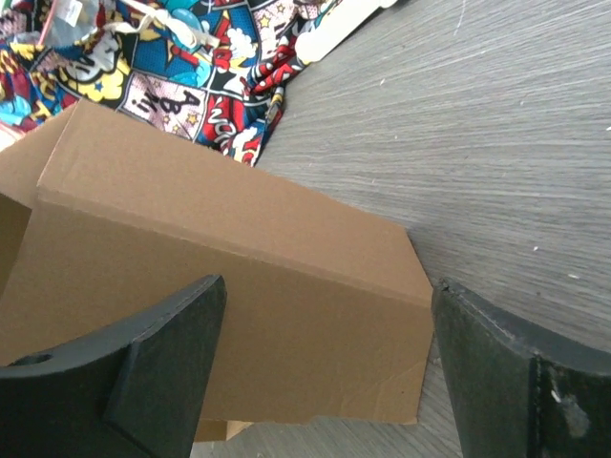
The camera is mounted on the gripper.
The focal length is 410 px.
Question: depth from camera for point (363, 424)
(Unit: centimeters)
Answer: 23.0

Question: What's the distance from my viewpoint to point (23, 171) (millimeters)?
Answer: 139

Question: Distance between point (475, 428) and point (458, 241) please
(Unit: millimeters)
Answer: 127

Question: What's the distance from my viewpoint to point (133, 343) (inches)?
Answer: 3.4

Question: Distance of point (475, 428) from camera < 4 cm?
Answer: nope

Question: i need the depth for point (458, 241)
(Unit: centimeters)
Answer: 21.3

